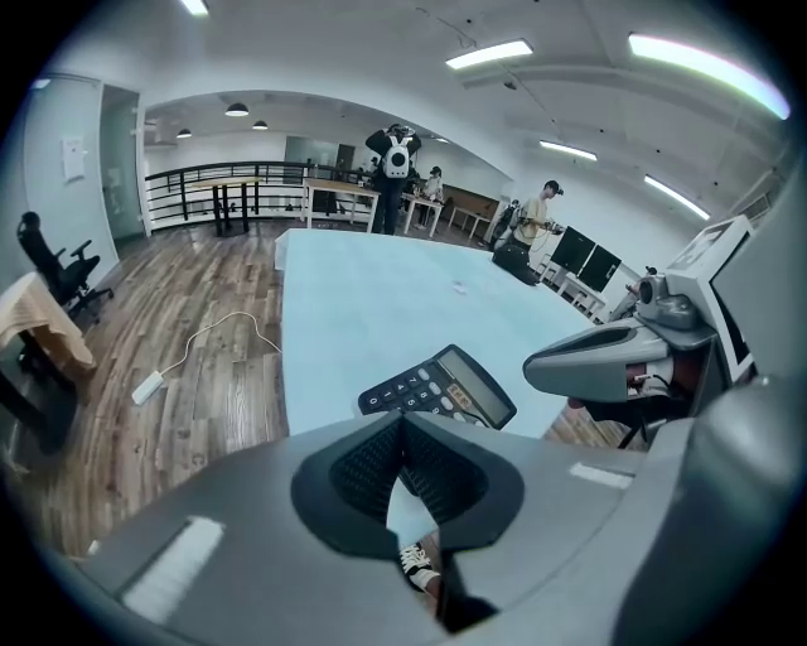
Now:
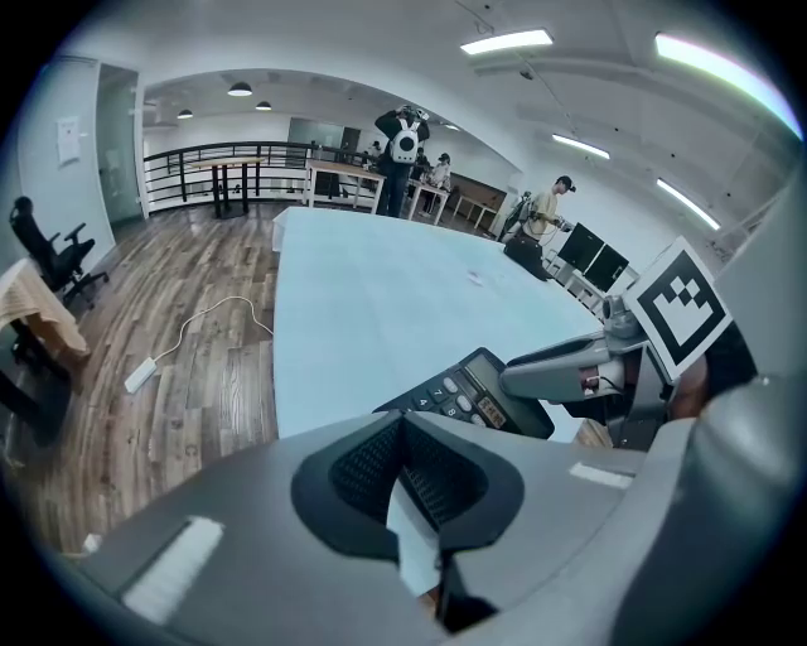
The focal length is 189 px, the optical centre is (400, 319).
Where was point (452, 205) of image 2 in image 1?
[446, 216]
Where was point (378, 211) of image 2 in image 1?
[374, 226]
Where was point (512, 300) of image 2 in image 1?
[495, 306]
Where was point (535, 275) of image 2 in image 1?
[523, 281]
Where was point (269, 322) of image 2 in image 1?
[273, 336]
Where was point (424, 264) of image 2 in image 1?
[411, 277]
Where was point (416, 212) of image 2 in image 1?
[412, 225]
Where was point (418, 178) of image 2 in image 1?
[411, 192]
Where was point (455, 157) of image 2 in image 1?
[447, 169]
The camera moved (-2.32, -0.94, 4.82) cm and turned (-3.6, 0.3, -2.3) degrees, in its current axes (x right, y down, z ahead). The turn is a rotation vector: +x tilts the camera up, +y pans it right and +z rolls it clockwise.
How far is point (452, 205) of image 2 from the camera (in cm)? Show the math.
In image 1: (446, 216)
Lens distortion: too large to triangulate
Estimated depth ~ 602.2 cm
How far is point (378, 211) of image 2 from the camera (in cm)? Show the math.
In image 1: (374, 226)
Lens distortion: too large to triangulate
Estimated depth ~ 274.4 cm
